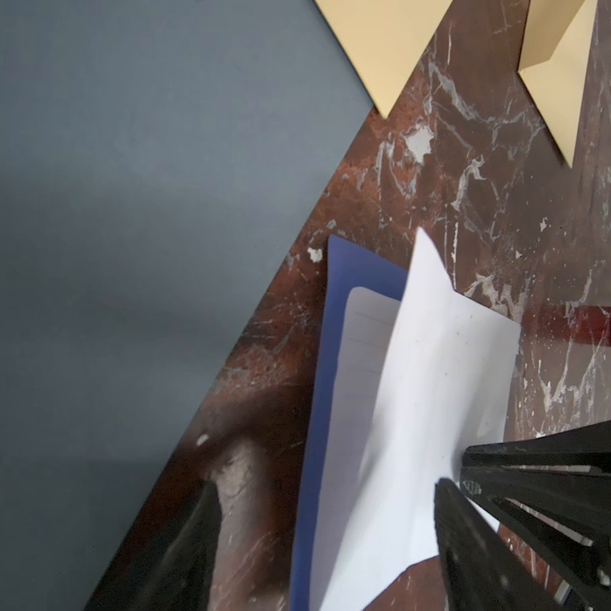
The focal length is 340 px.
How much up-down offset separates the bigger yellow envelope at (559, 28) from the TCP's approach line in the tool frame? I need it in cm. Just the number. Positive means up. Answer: 13.4
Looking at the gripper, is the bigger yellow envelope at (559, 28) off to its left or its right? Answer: right
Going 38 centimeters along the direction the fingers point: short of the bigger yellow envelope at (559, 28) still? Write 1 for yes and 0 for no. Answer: 0
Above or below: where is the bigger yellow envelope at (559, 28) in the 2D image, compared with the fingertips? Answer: above
